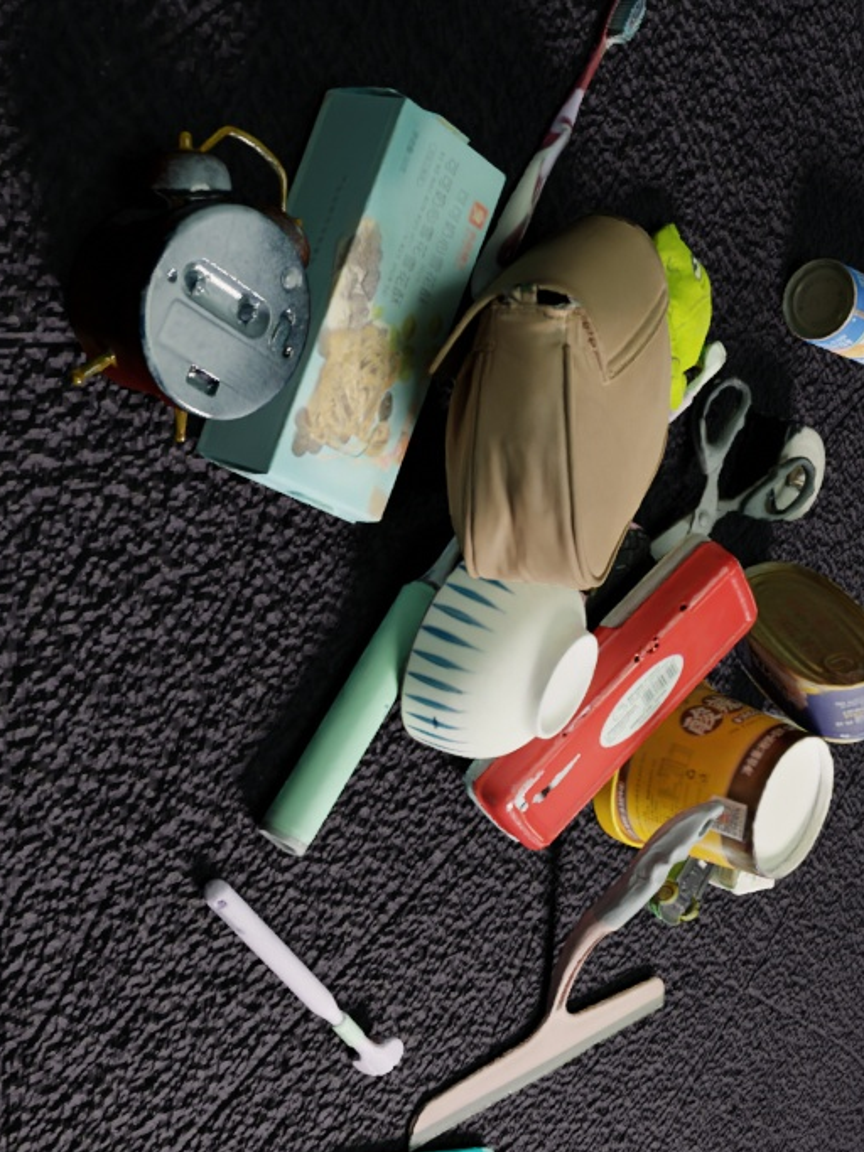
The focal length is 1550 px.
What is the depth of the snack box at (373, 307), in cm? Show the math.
Edges: (428, 109), (285, 496)
Real size ≈ 18.0 cm
Size in the image = √((428 - 285)² + (496 - 109)²) = 413 px
Distance = focal length × real size / size in the image = 1550 × 18.0 / 413 = 67.6 cm
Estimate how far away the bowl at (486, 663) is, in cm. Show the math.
Edges: (407, 660), (597, 659)
Real size ≈ 9.8 cm
Size in the image = √((597 - 407)² + (660 - 659)²) = 190 px
Distance = focal length × real size / size in the image = 1550 × 9.8 / 190 = 79.9 cm
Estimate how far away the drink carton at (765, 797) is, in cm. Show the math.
Edges: (780, 721), (765, 888)
Real size ≈ 11.8 cm
Size in the image = √((780 - 765)² + (888 - 721)²) = 168 px
Distance = focal length × real size / size in the image = 1550 × 11.8 / 168 = 108.9 cm
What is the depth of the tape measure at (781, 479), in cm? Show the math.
Edges: (814, 428), (740, 515)
Real size ≈ 7.5 cm
Size in the image = √((814 - 740)² + (515 - 428)²) = 114 px
Distance = focal length × real size / size in the image = 1550 × 7.5 / 114 = 102.0 cm
